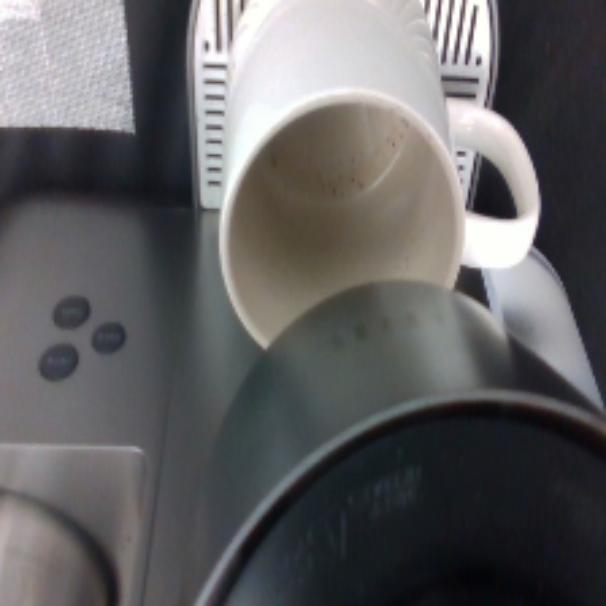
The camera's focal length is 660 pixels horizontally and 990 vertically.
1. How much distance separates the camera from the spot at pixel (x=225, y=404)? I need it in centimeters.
28.5
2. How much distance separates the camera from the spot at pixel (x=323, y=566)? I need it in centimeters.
10.5
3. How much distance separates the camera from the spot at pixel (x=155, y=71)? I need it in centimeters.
34.4
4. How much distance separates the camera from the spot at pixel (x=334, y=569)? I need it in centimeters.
10.5
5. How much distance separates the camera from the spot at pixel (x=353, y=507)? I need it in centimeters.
10.0
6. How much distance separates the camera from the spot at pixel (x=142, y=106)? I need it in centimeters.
35.2
